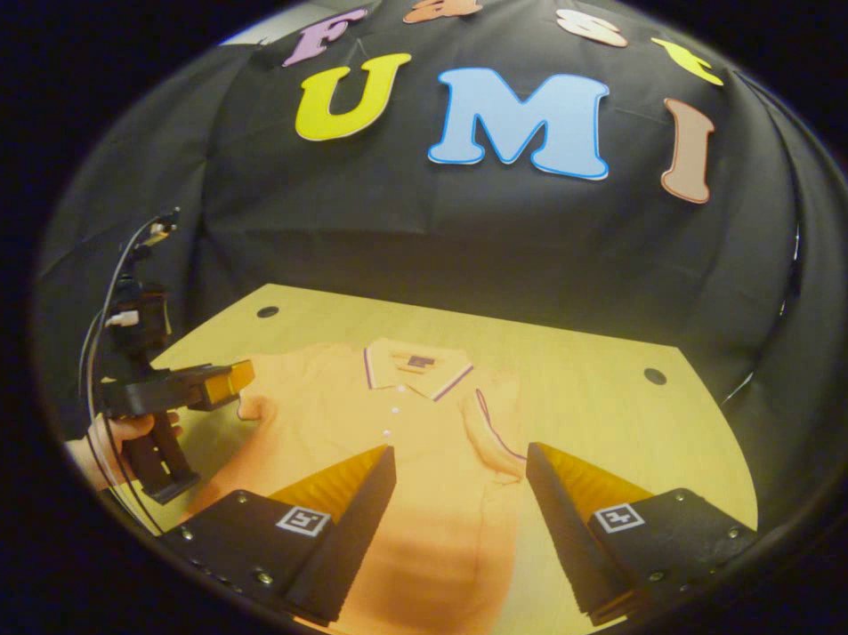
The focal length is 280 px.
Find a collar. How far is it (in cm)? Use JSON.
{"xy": [445, 363], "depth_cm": 43.0}
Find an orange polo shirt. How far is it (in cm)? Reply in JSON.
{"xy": [338, 398], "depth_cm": 34.4}
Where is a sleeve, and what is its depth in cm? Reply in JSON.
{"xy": [492, 425], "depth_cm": 31.0}
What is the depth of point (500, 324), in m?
0.581
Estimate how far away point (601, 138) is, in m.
0.390
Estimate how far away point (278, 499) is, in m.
0.073
